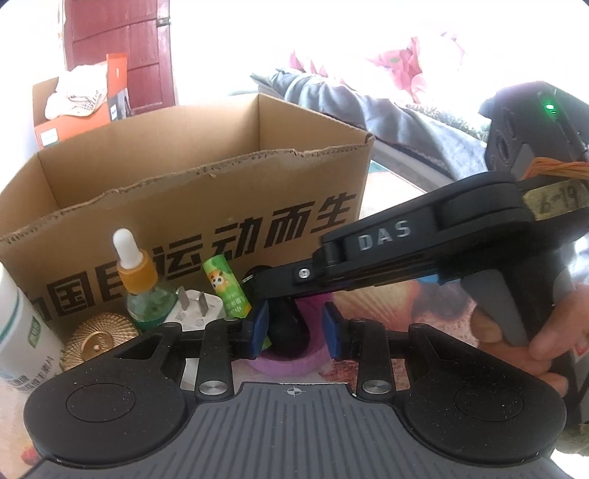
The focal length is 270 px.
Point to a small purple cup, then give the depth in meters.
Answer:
(287, 367), 0.154 meters

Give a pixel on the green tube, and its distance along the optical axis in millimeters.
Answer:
(226, 291), 159 millimeters

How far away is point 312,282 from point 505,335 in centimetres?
10.1

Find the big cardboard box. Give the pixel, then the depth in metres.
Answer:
(184, 206), 0.143 metres

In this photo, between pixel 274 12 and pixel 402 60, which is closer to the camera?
pixel 402 60

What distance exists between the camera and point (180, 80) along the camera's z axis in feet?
5.11

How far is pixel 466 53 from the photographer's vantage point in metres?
0.54

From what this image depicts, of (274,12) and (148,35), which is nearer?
(148,35)

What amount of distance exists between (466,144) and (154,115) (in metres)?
0.45

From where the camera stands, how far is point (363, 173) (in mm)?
201

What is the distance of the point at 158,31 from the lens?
1.25 metres

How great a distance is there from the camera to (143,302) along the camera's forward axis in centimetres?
13.1

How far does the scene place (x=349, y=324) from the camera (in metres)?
0.10

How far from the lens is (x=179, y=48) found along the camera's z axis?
139.8 cm

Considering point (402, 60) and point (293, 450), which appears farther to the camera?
point (402, 60)

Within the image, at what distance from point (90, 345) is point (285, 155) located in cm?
16.2

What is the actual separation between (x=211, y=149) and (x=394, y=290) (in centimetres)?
27.5

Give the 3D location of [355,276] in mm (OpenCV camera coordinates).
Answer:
(25, 14, 112)

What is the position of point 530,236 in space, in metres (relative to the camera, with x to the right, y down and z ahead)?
(0.091, -0.003, 0.078)

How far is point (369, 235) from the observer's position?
0.320 ft
